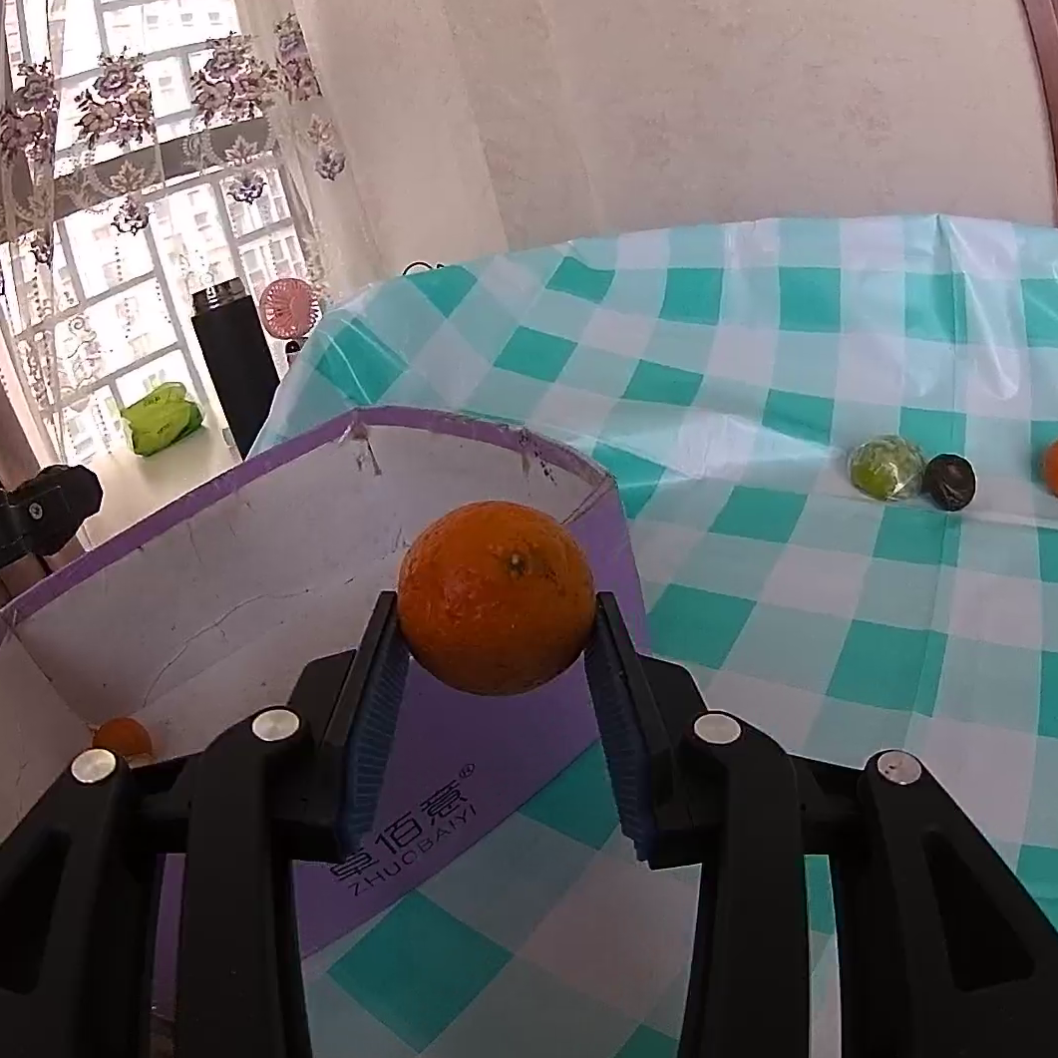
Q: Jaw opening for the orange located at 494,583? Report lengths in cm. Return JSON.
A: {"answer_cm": 3.5}
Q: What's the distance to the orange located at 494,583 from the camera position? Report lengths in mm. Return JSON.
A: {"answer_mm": 103}
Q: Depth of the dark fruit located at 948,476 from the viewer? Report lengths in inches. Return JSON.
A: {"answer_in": 12.7}
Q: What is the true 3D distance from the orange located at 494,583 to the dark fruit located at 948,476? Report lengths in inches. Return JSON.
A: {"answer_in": 14.5}
